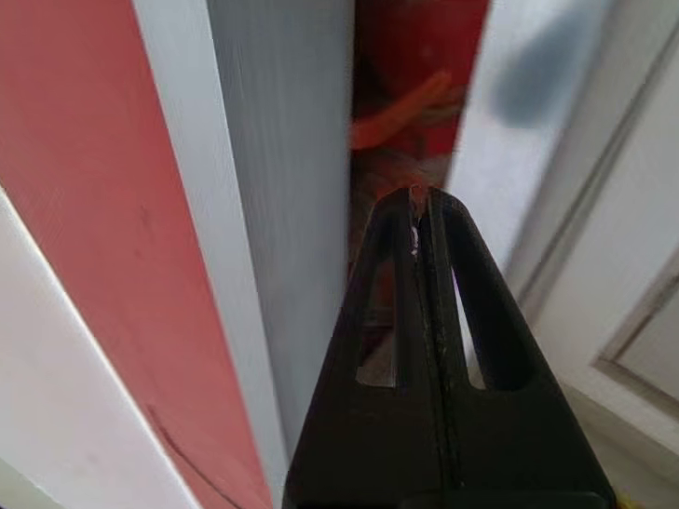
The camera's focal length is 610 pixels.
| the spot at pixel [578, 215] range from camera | 96.1 cm |
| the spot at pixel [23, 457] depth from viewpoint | 43.5 cm |
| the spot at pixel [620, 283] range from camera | 102.2 cm |
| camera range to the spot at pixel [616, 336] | 112.9 cm |
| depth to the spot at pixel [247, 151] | 13.9 cm |
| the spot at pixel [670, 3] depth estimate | 63.5 cm |
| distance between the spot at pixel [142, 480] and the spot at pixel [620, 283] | 81.3 cm |
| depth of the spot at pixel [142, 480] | 58.1 cm |
